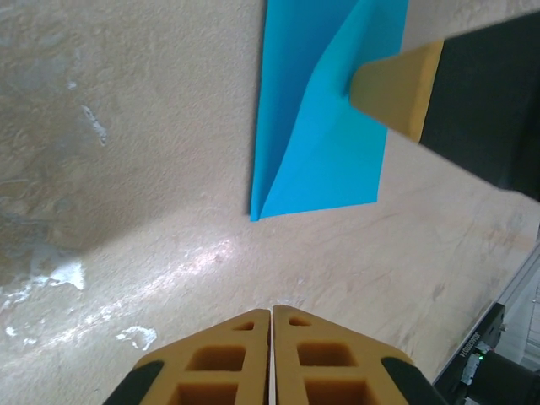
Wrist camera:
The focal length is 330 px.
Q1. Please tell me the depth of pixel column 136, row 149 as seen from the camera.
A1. about 0.107 m

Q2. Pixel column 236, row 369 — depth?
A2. about 0.072 m

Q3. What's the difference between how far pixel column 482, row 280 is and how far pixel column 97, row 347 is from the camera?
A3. about 0.270 m

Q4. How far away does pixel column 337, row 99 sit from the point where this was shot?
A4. about 0.155 m

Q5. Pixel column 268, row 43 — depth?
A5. about 0.128 m

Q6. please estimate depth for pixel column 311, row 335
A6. about 0.073 m

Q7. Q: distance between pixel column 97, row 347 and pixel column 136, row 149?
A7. about 0.070 m

